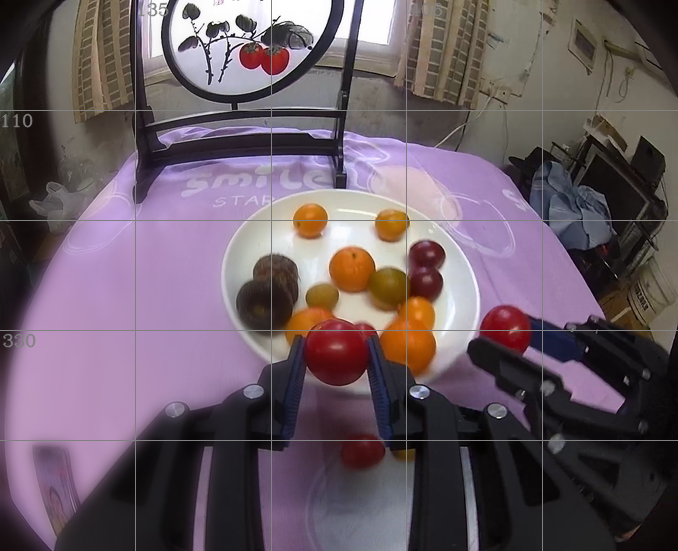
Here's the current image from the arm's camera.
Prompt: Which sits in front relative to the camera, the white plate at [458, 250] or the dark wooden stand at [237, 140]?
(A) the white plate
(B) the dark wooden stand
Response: (A) the white plate

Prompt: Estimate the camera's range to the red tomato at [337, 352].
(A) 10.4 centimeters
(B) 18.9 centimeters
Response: (A) 10.4 centimeters

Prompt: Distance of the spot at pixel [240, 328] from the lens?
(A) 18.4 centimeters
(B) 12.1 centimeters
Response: (A) 18.4 centimeters

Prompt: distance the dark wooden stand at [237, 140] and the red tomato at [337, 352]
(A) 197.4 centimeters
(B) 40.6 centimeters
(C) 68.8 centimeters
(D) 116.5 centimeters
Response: (B) 40.6 centimeters

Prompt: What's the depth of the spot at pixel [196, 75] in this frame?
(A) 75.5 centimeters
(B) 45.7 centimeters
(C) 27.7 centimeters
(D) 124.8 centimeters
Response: (C) 27.7 centimeters

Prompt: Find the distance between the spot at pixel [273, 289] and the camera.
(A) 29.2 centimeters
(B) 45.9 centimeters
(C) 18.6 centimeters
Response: (C) 18.6 centimeters

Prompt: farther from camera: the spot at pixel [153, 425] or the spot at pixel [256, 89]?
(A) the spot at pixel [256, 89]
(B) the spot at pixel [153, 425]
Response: (A) the spot at pixel [256, 89]

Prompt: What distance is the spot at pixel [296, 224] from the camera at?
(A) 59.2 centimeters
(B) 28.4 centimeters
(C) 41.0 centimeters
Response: (B) 28.4 centimeters

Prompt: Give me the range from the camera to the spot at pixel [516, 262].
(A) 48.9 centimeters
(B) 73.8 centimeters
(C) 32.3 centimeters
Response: (C) 32.3 centimeters

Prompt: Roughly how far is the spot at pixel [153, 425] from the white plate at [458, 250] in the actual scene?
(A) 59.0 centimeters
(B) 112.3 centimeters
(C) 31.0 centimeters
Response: (C) 31.0 centimeters

